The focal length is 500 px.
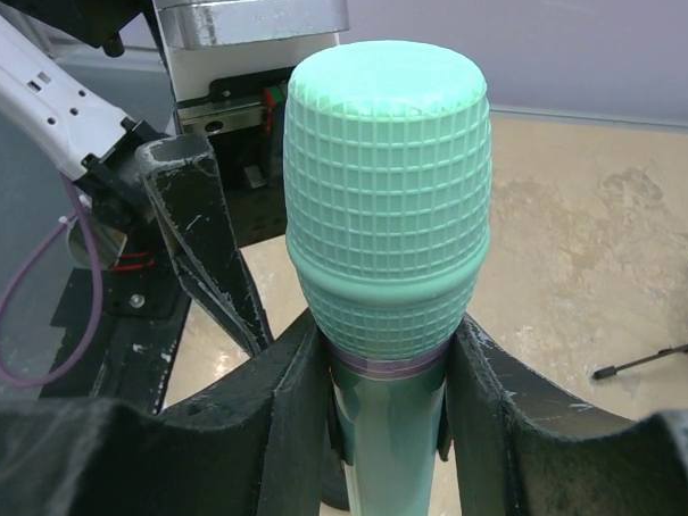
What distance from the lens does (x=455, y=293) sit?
0.335 ft

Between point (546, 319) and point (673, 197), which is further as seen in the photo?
point (673, 197)

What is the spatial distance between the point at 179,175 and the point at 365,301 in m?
0.087

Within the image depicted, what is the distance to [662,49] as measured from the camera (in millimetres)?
593

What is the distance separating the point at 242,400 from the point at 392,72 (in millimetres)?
61

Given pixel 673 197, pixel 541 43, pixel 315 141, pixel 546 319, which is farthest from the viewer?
pixel 541 43

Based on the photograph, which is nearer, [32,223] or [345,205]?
[345,205]

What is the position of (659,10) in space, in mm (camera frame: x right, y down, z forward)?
(378, -298, 553)

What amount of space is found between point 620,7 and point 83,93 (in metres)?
0.584

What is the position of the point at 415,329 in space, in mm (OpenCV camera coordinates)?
(16, 15, 105)

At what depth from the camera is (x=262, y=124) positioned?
0.181m

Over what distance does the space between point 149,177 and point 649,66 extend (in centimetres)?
69.6

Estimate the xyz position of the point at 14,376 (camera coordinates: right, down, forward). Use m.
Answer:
(-0.310, 0.113, 0.498)

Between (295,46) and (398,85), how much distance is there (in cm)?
9.2

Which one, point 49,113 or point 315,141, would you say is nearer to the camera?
point 315,141

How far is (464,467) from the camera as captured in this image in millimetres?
102

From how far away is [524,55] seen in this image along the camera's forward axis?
633 millimetres

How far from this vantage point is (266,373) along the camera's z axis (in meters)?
0.094

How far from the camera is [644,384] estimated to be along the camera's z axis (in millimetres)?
464

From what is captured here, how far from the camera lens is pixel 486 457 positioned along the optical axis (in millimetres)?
79

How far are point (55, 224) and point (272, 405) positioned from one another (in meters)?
0.596

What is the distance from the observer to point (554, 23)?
0.590 m

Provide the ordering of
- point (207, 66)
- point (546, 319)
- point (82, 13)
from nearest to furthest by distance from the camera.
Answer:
point (207, 66), point (82, 13), point (546, 319)
